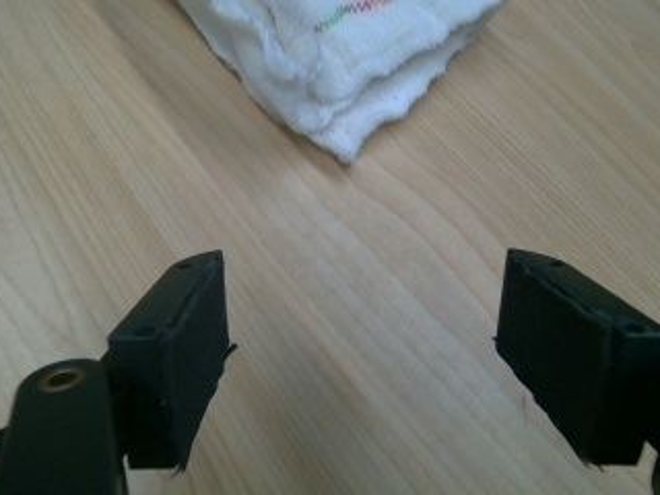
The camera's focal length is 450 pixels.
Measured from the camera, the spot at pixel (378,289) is 0.156 meters away.
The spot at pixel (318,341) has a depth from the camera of 0.146 meters.
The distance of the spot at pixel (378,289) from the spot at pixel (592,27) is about 0.197 meters.
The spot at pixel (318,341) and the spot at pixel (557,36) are 0.201 meters apart.
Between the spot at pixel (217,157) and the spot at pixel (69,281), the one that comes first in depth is the spot at pixel (69,281).
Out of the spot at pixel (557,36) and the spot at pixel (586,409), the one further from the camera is the spot at pixel (557,36).
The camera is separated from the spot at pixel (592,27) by 0.238 meters.
